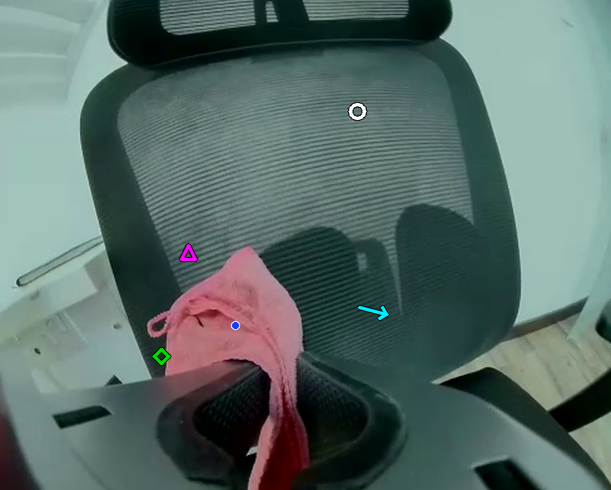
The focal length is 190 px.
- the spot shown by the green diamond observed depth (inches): 5.2
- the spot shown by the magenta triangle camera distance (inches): 5.7
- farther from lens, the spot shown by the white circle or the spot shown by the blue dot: spot shown by the white circle
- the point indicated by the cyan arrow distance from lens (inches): 6.4
